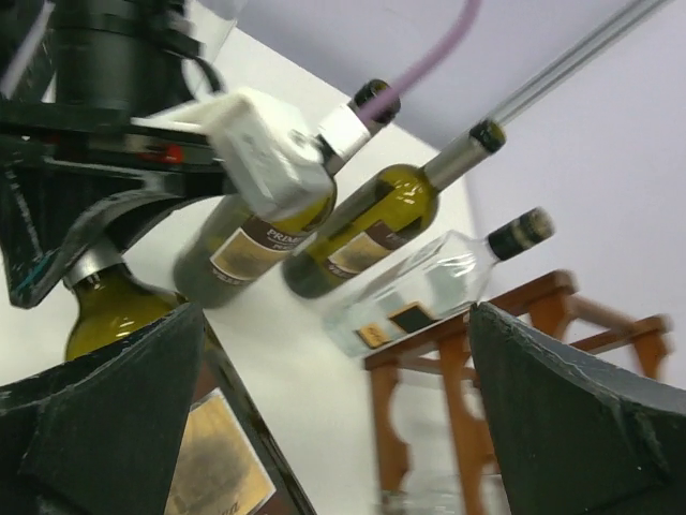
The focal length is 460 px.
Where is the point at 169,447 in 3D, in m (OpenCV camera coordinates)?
(-0.045, 0.049, 0.119)

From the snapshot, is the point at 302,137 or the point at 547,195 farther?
the point at 547,195

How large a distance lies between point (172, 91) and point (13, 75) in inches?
13.99

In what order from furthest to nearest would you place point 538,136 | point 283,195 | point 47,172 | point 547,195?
point 538,136, point 547,195, point 47,172, point 283,195

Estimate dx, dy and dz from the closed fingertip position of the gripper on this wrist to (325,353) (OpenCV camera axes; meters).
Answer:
(-0.018, 0.096, 0.396)

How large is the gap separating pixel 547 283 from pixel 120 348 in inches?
15.10

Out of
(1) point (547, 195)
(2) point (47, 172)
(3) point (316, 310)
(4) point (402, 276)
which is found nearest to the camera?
(2) point (47, 172)

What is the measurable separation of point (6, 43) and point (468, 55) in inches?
27.20

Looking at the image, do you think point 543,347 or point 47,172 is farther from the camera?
point 47,172

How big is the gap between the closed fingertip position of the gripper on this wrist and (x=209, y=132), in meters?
0.092

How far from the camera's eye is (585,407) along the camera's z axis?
0.079 metres

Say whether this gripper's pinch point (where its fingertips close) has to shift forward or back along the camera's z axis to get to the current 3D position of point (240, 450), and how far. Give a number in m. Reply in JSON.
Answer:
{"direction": "forward", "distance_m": 0.069}

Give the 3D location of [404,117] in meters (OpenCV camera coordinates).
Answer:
(0.126, -0.285, 0.947)

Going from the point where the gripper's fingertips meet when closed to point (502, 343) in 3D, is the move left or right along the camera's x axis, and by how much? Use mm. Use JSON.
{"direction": "right", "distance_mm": 43}

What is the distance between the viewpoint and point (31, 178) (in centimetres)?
20.9

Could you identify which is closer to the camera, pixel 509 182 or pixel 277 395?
pixel 277 395

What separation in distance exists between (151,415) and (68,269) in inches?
6.09

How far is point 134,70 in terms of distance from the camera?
0.203 m

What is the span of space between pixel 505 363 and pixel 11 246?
232 mm

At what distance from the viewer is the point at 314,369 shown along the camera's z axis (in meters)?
0.525

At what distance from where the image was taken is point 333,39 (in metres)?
0.800

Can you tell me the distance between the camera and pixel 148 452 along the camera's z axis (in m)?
0.106

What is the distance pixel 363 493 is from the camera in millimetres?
495

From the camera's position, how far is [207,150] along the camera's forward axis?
20.5 centimetres

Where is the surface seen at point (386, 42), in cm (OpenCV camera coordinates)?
(7.6, -37.5, 80.7)

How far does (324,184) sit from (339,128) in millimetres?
36

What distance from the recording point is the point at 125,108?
0.665 feet
